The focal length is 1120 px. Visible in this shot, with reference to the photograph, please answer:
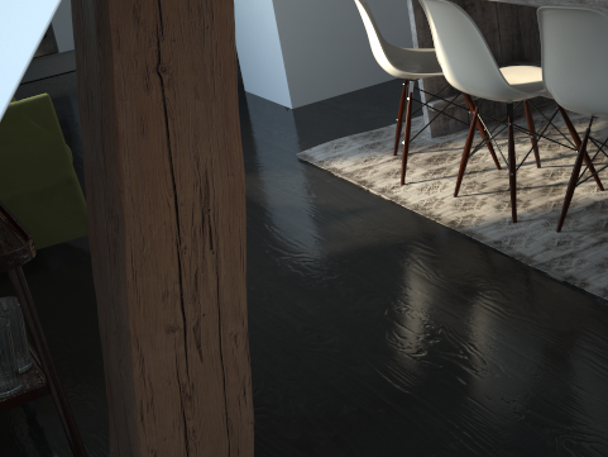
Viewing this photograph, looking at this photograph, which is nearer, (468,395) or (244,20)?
(468,395)

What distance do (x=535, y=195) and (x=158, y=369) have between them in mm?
2861

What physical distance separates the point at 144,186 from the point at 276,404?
1771 millimetres

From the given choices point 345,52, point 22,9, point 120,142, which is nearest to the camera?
point 22,9

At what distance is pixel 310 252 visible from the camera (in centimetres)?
394

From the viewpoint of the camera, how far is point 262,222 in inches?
169

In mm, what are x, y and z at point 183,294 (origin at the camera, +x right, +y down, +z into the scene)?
(-143, 79, 1371)

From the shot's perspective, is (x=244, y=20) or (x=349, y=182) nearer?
(x=349, y=182)

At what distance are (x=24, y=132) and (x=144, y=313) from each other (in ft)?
9.72

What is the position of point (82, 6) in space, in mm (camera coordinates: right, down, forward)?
(-257, -259, 1333)

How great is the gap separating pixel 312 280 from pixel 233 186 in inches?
93.1

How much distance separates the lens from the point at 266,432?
9.45 feet

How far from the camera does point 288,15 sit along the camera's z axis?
563cm

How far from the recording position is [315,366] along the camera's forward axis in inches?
124

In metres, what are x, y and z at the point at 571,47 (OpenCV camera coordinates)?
(0.81, -0.54, 3.30)

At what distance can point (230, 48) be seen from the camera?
4.32 feet

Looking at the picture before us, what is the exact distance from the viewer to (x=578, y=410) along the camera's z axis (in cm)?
269

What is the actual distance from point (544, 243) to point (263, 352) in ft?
3.32

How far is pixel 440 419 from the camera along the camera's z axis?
2776 mm

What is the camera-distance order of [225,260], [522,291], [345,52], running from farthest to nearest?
[345,52]
[522,291]
[225,260]

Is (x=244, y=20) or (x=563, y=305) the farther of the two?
(x=244, y=20)

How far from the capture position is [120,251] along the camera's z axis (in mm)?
1337

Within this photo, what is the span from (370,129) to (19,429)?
252 centimetres
